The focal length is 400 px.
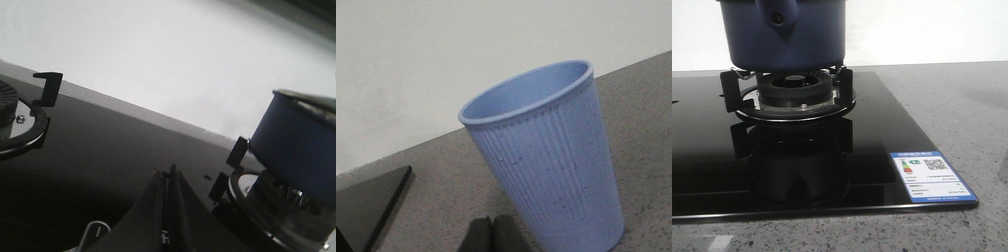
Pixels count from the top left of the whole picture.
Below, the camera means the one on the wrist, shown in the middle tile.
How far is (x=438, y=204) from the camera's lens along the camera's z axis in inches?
15.17

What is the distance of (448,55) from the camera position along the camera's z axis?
1.809 ft

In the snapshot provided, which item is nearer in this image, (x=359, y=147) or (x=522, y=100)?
(x=522, y=100)

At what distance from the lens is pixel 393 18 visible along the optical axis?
545mm

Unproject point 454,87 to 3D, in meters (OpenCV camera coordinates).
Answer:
(-0.070, -0.054, 0.566)

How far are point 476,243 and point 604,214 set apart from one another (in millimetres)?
150

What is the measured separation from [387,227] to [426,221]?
4.8cm

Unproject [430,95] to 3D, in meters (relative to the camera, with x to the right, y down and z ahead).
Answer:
(-0.105, -0.043, 0.572)

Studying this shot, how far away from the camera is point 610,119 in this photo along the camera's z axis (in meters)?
0.417

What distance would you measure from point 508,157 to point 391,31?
0.400 meters

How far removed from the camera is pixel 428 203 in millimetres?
397

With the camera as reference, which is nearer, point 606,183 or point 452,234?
point 606,183

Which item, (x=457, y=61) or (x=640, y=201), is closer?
(x=640, y=201)

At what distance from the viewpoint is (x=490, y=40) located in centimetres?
54.1

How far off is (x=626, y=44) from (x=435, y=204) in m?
0.328

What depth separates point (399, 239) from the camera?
0.350 meters

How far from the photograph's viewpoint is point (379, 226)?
380 mm
